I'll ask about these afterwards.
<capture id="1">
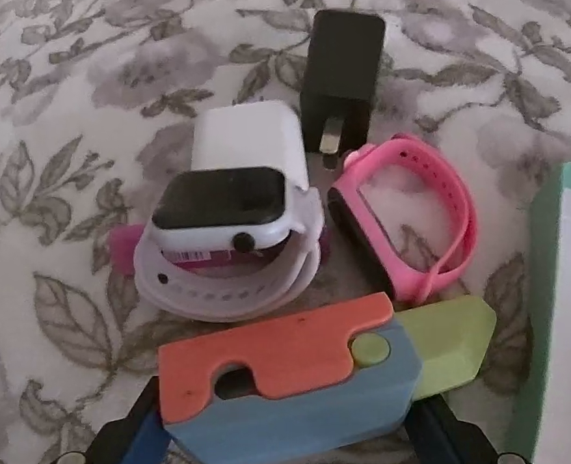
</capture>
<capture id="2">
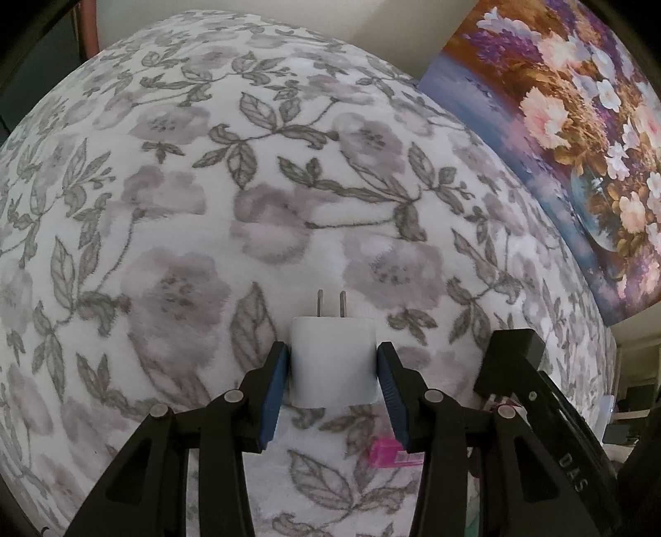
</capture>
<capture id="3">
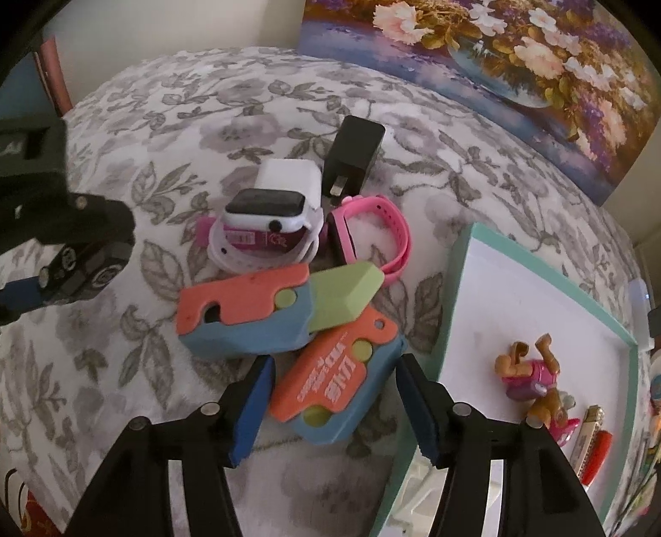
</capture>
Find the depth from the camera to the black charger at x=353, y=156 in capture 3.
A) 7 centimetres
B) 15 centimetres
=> B
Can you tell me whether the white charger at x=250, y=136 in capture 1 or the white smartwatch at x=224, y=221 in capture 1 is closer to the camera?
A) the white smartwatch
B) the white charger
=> A
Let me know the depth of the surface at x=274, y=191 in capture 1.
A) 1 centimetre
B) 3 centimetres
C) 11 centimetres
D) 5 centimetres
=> C
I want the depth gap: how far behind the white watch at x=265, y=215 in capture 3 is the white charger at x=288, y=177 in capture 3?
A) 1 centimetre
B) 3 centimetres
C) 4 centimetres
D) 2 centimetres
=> C
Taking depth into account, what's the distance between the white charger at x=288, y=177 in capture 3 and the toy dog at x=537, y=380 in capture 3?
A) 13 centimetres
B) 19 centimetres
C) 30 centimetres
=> B
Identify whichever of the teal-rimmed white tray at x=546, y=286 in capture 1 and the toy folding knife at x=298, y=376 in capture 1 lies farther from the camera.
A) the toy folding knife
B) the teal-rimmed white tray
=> B
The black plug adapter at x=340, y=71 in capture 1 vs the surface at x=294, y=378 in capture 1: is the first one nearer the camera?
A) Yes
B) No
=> B
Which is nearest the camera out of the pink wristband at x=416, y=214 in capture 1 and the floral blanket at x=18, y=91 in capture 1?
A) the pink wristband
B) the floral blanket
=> A
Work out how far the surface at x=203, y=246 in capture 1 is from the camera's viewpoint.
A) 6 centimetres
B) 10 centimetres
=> B
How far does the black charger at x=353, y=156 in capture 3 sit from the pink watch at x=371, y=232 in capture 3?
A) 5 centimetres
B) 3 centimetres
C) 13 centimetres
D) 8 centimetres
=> A
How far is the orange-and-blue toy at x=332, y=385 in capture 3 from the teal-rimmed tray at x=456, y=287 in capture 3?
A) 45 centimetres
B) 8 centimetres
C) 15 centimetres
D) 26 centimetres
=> B
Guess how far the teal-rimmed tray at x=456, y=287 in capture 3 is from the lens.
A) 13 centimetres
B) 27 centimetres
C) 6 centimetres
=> A
